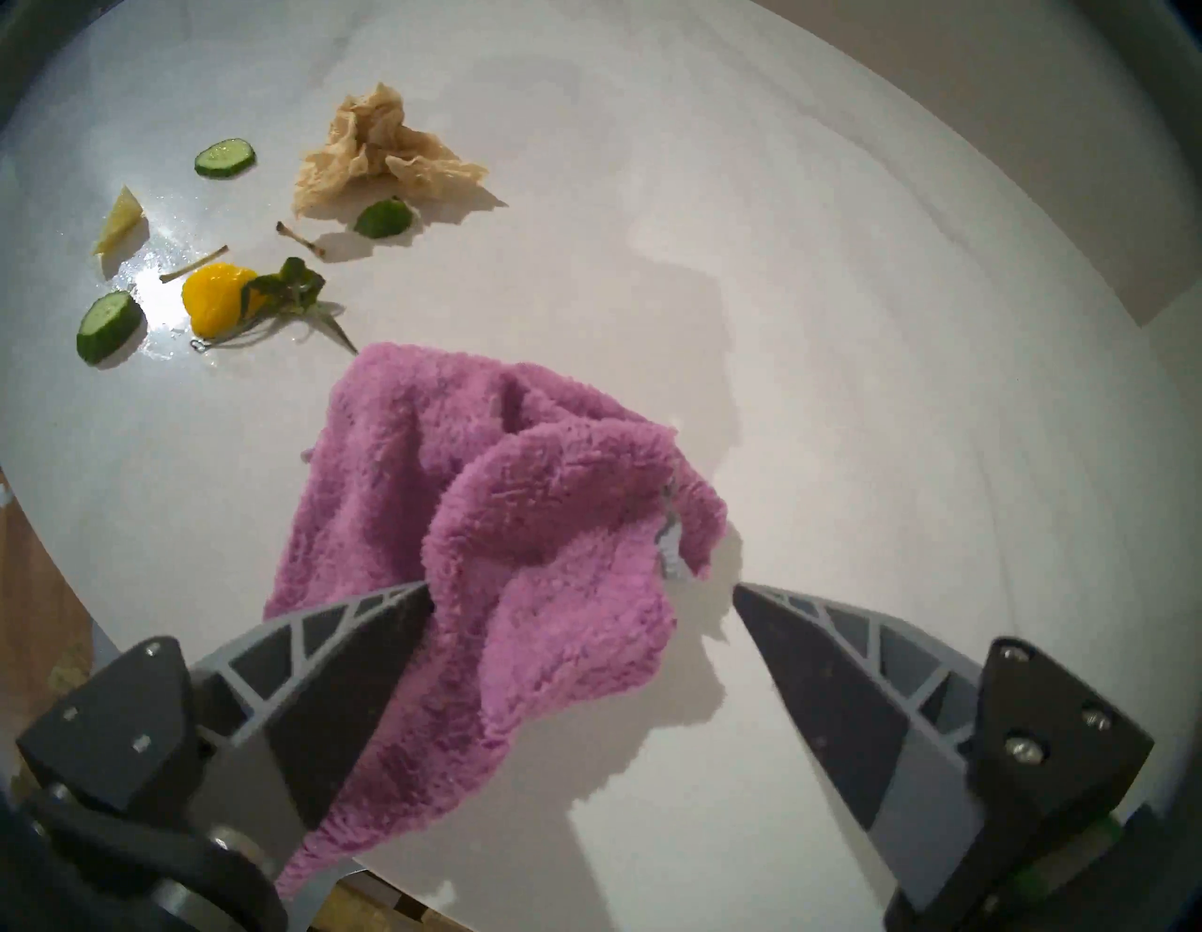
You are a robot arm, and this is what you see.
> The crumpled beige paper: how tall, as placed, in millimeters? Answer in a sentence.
The crumpled beige paper stands 31 mm high.
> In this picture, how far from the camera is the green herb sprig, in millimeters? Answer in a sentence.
Relative to the camera, the green herb sprig sits at a depth of 148 mm.
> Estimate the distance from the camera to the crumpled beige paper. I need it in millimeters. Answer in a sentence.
The crumpled beige paper appears at a camera distance of 167 mm.
